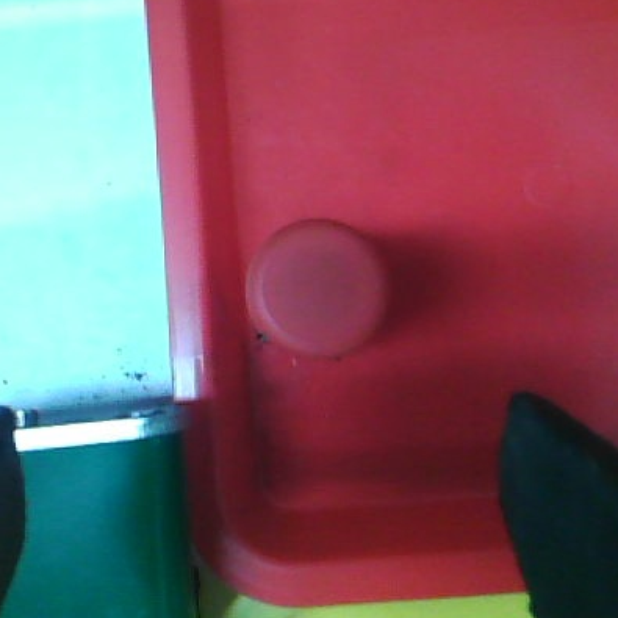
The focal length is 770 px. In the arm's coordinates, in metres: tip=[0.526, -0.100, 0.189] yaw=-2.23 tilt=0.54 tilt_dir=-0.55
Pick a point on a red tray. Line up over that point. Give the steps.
Red tray: pixel (515, 96)
Spot straight below the gripper: (305, 417)
Offset right in the picture ≈ 0.082 m
Offset up in the picture ≈ 0.115 m
Picture right, in the arm's axes = (cos(yaw), sin(yaw)) = (cos(-2.23), sin(-2.23)) = (-0.612, -0.790)
Picture up, in the arm's axes = (-sin(yaw), cos(yaw)) = (0.790, -0.612)
Move = offset right × picture right + offset up × picture up = 0.082 × (-0.612, -0.790) + 0.115 × (0.790, -0.612) = (0.041, -0.135) m
Goal = tip + move = (0.526, -0.100) + (0.041, -0.135) = (0.567, -0.235) m
Length of the move = √(0.041² + (-0.135)²) = 0.141 m
Lined up before the move (within 0.02 m)? 0.141 ≥ 0.02, so no
